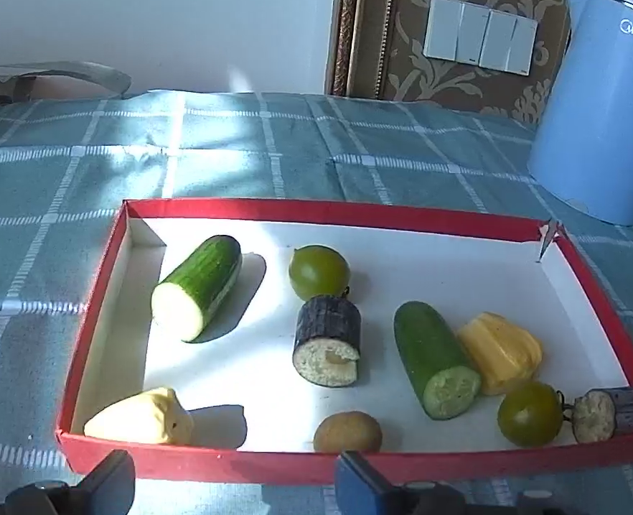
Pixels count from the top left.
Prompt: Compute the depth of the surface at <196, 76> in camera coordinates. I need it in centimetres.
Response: The surface at <196, 76> sits about 70.9 cm away.

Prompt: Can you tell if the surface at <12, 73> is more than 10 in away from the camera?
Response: Yes

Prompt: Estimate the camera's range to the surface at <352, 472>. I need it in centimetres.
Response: 12.1 cm, roughly.

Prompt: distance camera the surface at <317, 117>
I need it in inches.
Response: I'd say 23.1 in.

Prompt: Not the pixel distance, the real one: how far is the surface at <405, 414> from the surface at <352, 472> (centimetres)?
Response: 15.1 cm or so.

